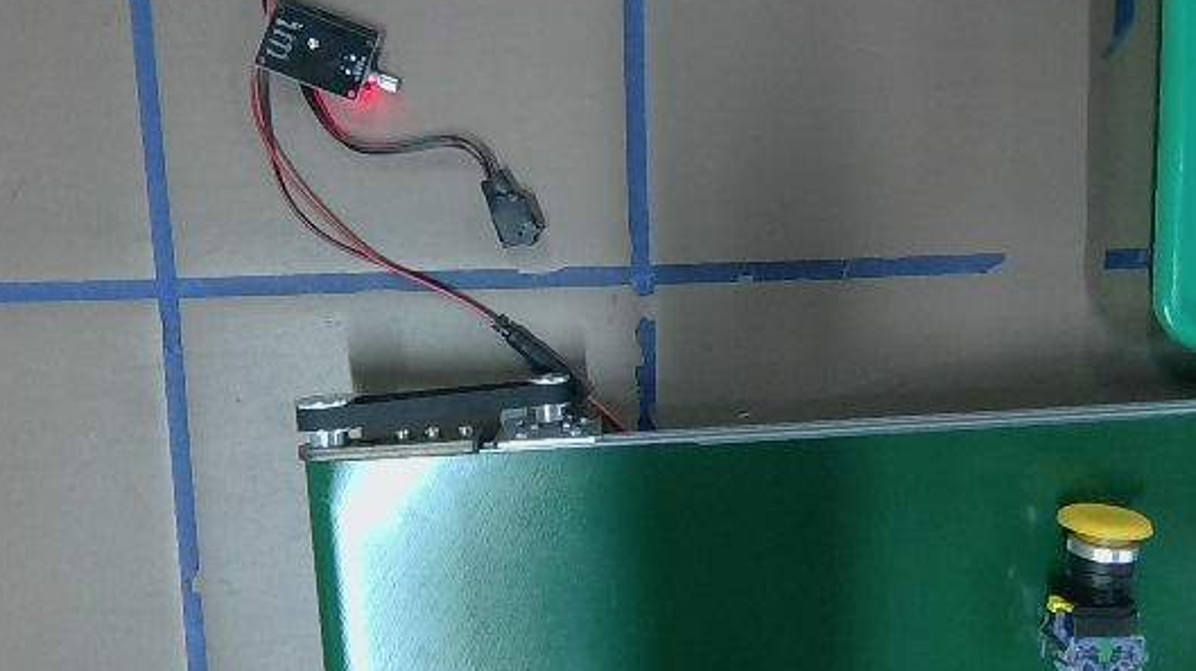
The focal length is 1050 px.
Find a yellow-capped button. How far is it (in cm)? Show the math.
Position in the image: (1088, 518)
Opposite edges: (1059, 523), (1149, 523)
Apparent size = 1149 − 1059 = 90 px
True size ≈ 3.9 cm
Depth = focal length × true size ÷ apparent size = 1050 × 3.9 ÷ 90 = 45.5 cm
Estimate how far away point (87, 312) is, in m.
0.528
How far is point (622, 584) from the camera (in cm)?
47.7
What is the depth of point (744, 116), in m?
0.523
